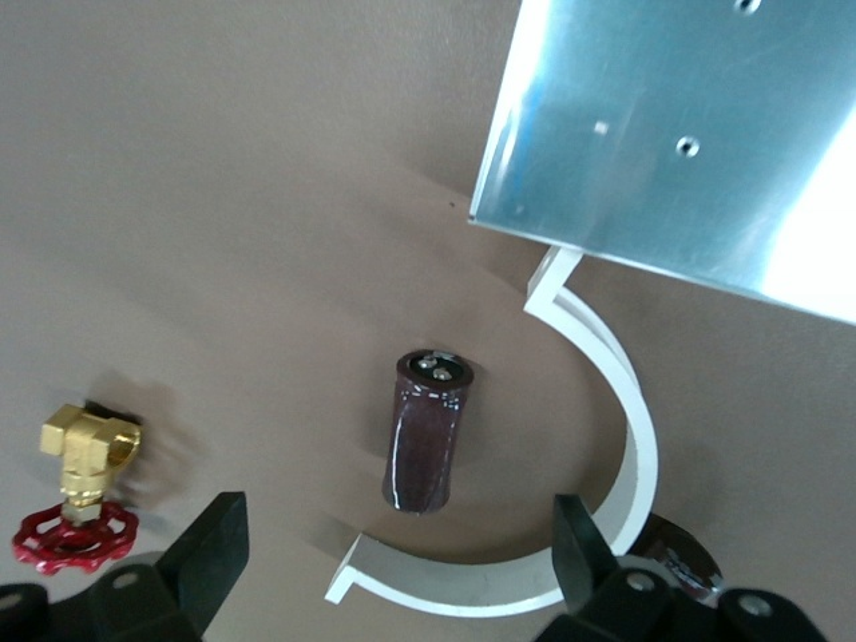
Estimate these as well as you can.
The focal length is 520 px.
Q1. Teleop here, how wide is the dark brown electrolytic capacitor at 428,431 so I can set the jaws (inches)? No need to be exact. Number only.
A1. 1

Q2. What's your best estimate of how long the dark brown electrolytic capacitor at 428,431 is (inches)? No need to be exact. Number only.
A2. 3

Q3. What depth does the camera see the dark brown electrolytic capacitor at 428,431 at (inches)? No need to be exact. Number only.
A3. 8

